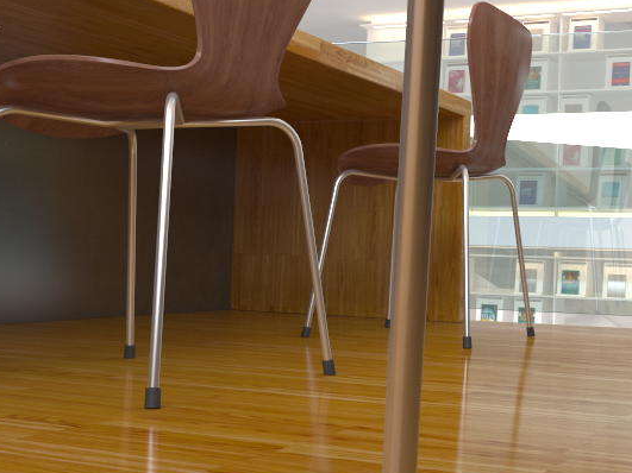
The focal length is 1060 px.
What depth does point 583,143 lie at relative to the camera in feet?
9.23

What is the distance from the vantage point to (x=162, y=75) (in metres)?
1.28

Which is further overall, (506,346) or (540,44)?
(540,44)

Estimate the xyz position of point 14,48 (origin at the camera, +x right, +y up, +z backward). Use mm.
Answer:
(-583, 367, -2101)

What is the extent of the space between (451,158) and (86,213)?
960 millimetres

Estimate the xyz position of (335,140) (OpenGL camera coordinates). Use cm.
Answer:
(6, 27, -301)

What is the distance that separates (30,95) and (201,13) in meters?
0.27

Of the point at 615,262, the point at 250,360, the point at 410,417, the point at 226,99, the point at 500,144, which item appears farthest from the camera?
the point at 615,262

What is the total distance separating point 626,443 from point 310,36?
4.13ft

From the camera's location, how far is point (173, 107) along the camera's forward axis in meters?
1.26

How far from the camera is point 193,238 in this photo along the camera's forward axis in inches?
118

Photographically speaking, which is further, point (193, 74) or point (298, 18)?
point (298, 18)

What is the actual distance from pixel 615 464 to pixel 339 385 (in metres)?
0.56

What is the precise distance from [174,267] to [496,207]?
902 millimetres

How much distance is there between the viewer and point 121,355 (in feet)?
5.73

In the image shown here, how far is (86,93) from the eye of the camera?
1.33 meters

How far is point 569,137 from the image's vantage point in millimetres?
2828

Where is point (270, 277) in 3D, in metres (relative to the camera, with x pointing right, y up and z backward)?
(-0.13, -0.12, -3.10)

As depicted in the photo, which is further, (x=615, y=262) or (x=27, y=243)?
(x=615, y=262)

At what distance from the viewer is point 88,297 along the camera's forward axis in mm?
2623

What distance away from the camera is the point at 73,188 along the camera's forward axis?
8.42ft

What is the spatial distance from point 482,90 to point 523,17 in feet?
23.3

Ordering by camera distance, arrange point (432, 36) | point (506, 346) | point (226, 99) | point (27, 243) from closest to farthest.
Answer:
point (432, 36) < point (226, 99) < point (506, 346) < point (27, 243)
